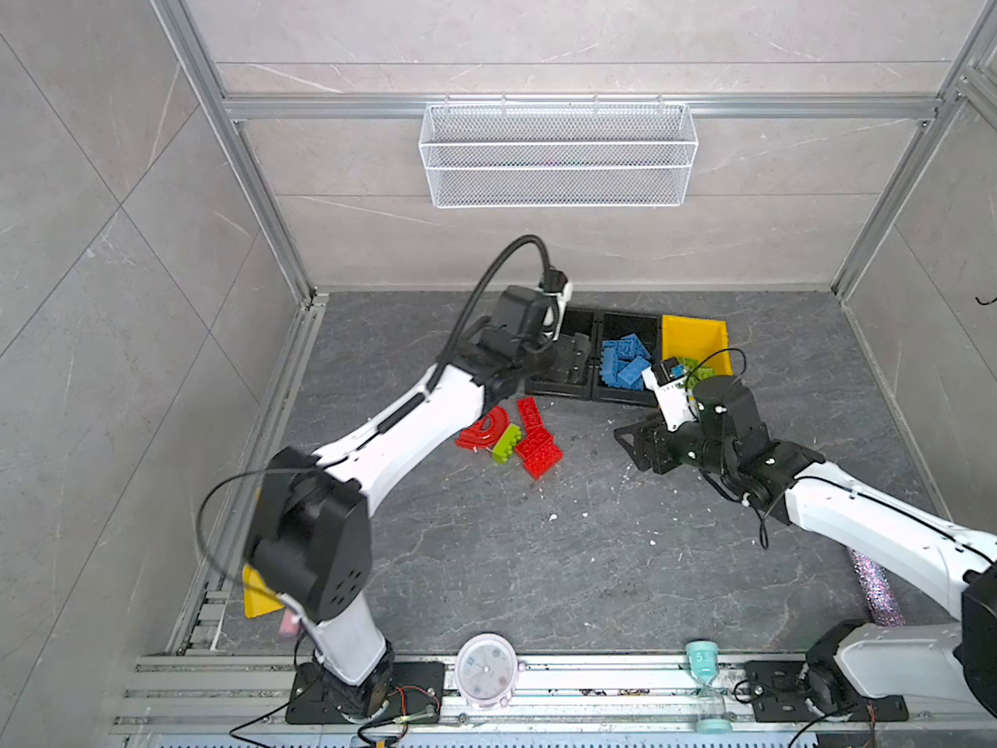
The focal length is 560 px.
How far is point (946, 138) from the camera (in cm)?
96.4
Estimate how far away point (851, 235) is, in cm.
116.7
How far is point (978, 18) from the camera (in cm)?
84.7
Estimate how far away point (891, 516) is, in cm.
51.4
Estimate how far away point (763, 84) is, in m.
0.924
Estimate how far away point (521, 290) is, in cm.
67.1
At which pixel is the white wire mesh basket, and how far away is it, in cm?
(506, 152), 91.9 cm
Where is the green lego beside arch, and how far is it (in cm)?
(510, 438), 97.1 cm
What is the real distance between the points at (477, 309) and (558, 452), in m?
0.431
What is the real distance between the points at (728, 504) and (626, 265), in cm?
53.5
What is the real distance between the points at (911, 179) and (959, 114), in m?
0.126
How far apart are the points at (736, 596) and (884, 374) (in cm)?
60.0
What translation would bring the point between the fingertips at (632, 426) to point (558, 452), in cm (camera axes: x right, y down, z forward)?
-10.9, 6.4, 12.1
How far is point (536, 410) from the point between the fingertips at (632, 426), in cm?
22.8
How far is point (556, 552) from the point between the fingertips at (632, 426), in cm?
23.0
